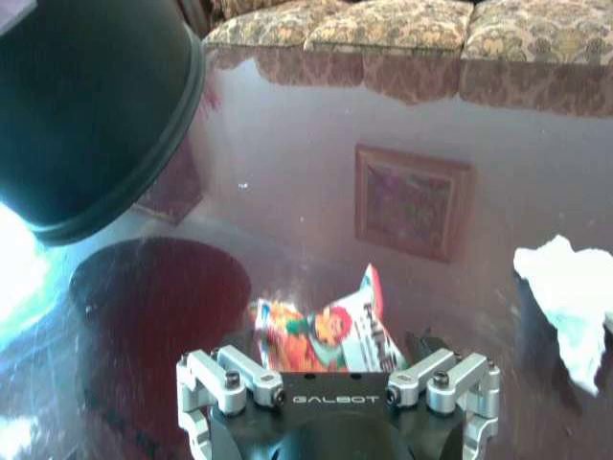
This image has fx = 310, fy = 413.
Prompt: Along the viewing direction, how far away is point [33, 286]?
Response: 33.3 centimetres

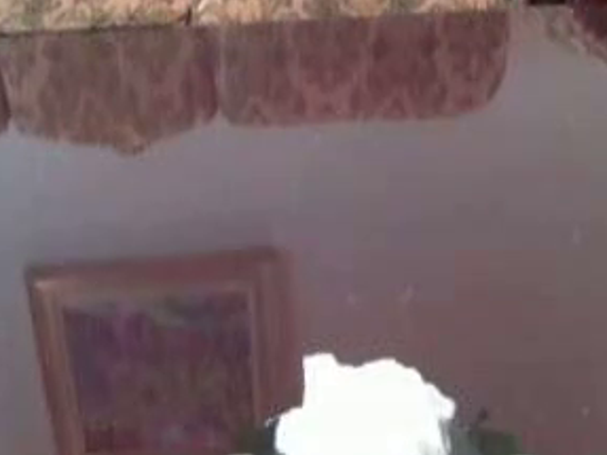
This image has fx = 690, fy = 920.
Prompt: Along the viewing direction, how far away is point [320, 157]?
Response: 46.3 centimetres

